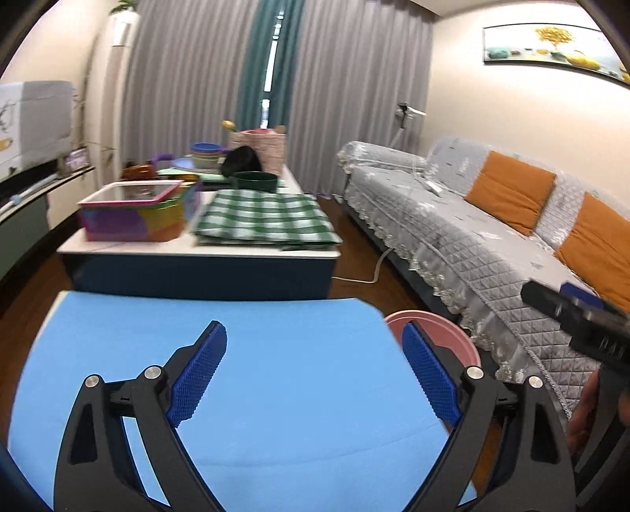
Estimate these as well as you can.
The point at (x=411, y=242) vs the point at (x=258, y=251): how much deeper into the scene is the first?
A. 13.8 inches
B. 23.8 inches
B. 23.8 inches

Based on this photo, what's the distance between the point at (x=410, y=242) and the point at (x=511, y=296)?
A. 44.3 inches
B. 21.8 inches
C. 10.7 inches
B. 21.8 inches

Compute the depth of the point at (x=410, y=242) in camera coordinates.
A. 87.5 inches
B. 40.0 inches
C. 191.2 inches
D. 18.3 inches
B. 40.0 inches

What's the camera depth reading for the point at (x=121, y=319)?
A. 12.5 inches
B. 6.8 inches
A. 12.5 inches

